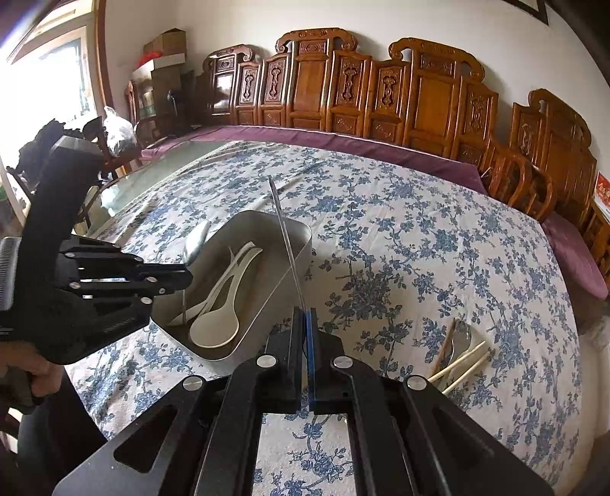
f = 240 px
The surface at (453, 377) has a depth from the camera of 20.2cm.
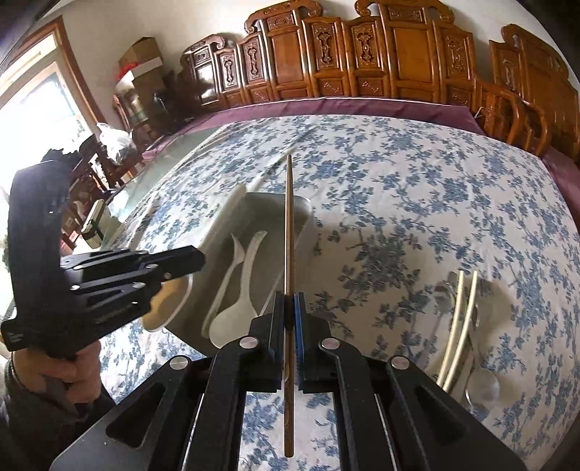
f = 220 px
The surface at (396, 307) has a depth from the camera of 21.0cm.
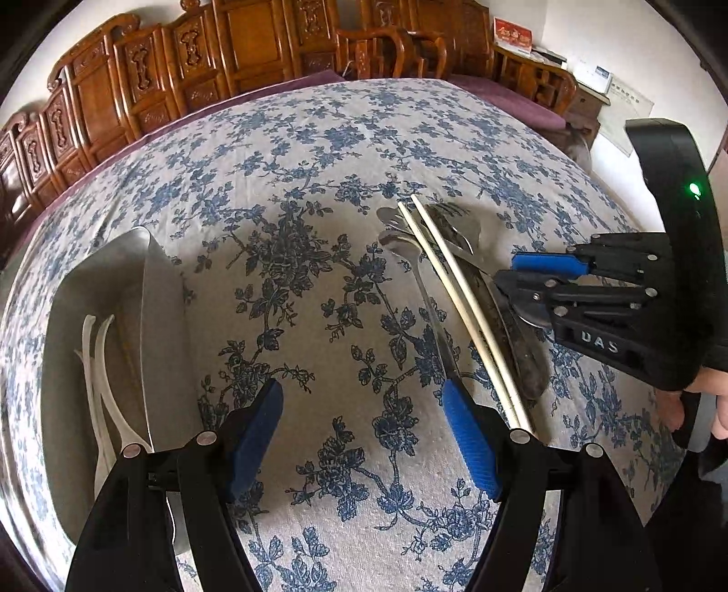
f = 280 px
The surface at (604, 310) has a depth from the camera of 9.3cm.
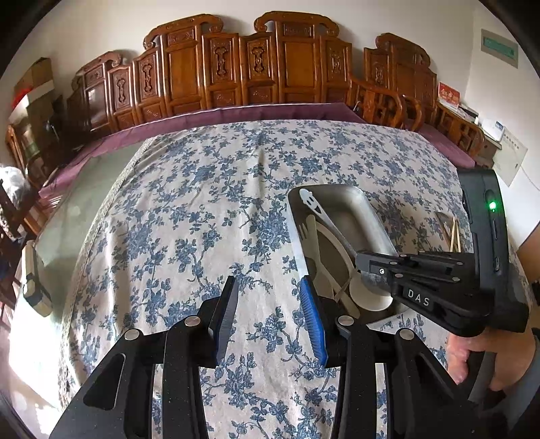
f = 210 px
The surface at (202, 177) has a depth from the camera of 40.9cm.
